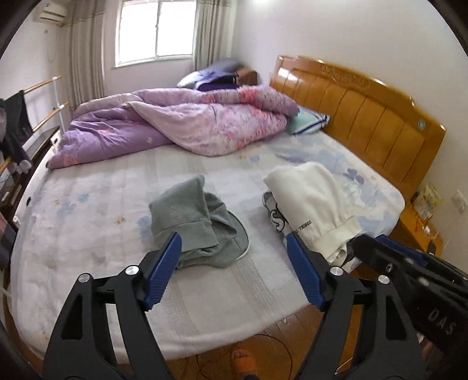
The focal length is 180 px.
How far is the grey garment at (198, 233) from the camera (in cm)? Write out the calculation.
Physical size ≈ 24.5 cm
Edge pixels: (164, 192), (225, 267)
Size in the image = sqrt((225 - 164)^2 + (267 - 192)^2) = 97 px
Depth = focal length * physical size / size in the image = 180 * 24.5 / 97 = 45.5 cm
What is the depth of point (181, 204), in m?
0.434
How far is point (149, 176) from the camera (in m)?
0.675
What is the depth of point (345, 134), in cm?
106.1
